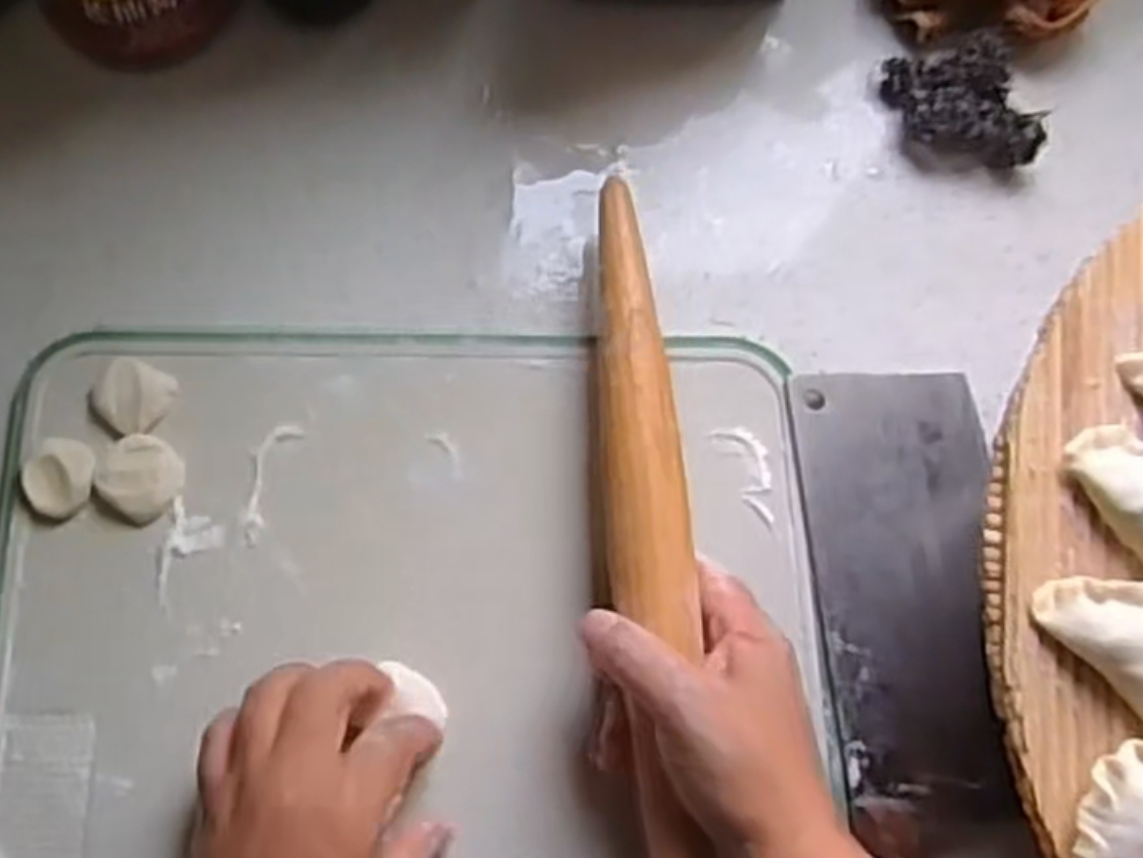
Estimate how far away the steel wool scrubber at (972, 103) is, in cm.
59.5
